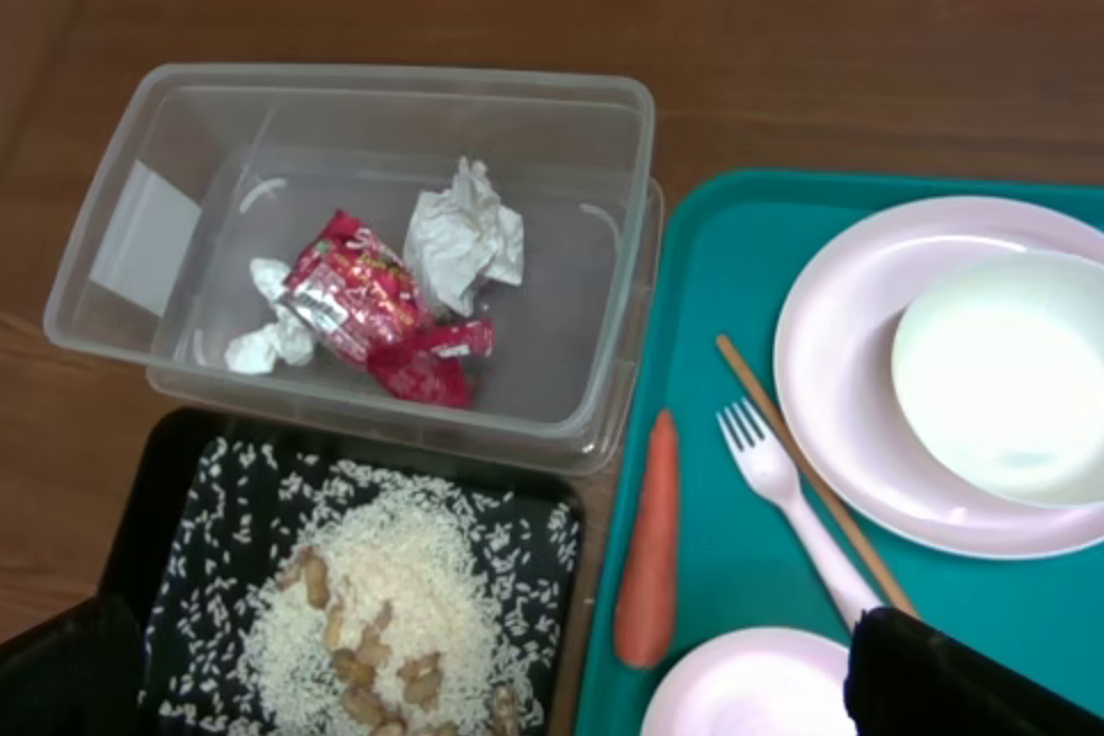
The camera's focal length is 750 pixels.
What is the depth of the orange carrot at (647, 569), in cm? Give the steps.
Physical size ≈ 12.2 cm
Opposite edges: (642, 666), (655, 424)
Size in pixels = √((655 − 642)² + (666 − 424)²) = 242 px
Depth = focal length × physical size ÷ size in pixels = 750 × 12.2 ÷ 242 = 37.8 cm
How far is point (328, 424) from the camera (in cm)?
45.1
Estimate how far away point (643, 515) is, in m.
0.38
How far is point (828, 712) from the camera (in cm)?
34.7
